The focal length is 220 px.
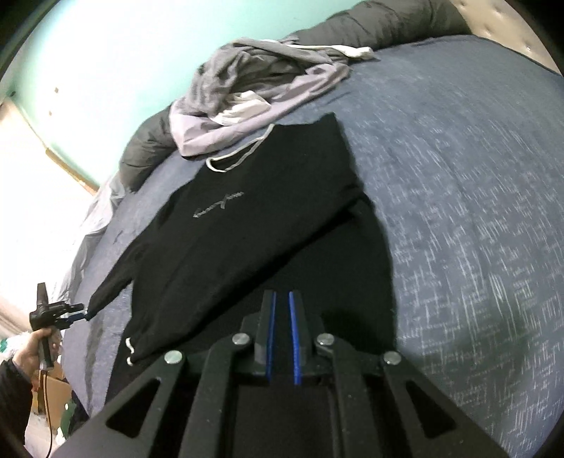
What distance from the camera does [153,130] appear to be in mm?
744

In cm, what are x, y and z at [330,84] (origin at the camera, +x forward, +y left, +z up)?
(38.8, -11.4, 36.4)

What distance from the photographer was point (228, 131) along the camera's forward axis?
0.446 meters

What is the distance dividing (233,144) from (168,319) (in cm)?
40.5

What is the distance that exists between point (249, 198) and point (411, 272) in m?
0.215

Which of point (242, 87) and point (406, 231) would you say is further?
point (242, 87)

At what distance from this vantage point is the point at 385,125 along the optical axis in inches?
9.47

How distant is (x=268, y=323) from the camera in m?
0.093

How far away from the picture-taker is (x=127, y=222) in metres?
0.670

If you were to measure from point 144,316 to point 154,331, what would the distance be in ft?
0.231

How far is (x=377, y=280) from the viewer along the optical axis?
5.99 inches

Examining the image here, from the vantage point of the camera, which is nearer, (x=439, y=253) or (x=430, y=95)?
(x=439, y=253)

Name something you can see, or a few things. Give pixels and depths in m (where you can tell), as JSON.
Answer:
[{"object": "bed", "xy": [476, 211]}, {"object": "black sweatshirt", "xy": [247, 226], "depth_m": 0.254}]

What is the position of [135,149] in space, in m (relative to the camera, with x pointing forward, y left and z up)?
(0.772, 0.666, 0.440)

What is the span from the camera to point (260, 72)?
0.435 metres

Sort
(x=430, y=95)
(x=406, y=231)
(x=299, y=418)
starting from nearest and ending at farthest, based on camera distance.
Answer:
(x=299, y=418) → (x=406, y=231) → (x=430, y=95)

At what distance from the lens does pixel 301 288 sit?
0.593 feet

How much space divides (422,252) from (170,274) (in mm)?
326
